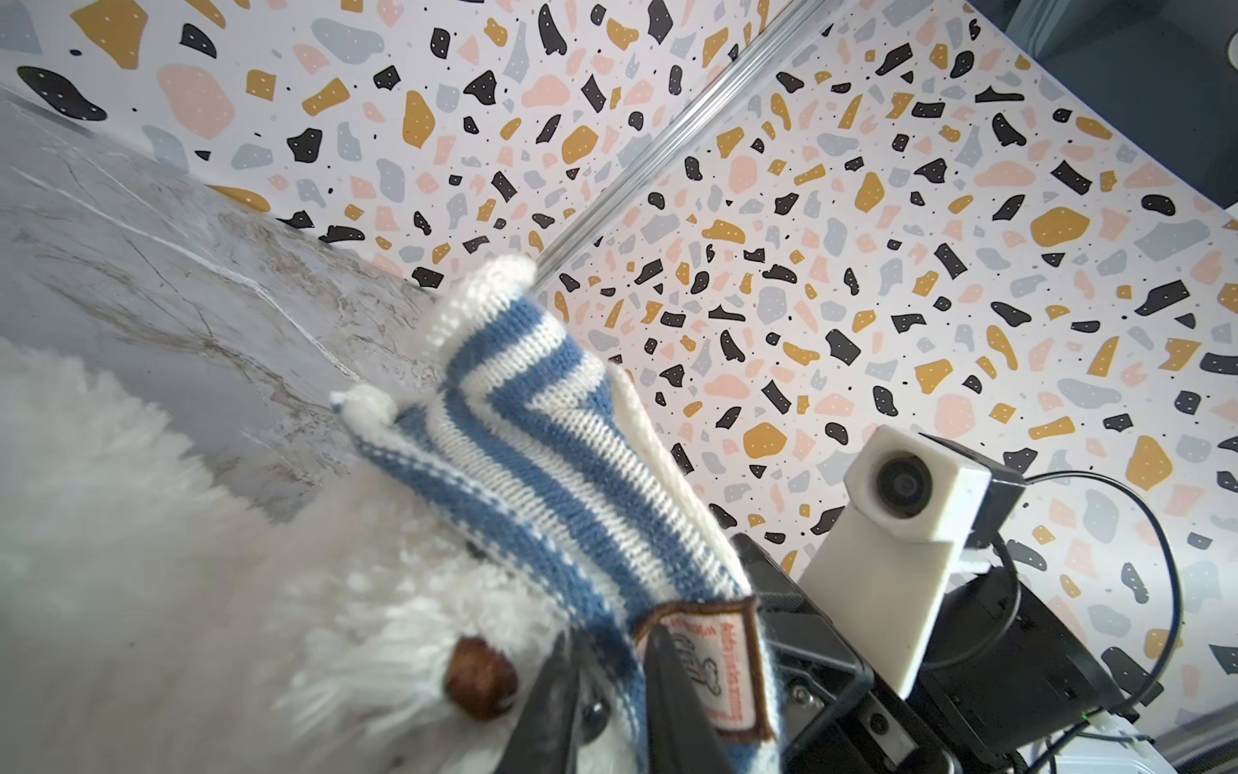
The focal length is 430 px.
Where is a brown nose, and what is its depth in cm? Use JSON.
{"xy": [479, 684], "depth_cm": 8.7}
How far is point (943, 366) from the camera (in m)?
0.651
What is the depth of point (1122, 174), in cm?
61.0
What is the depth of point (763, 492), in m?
0.708
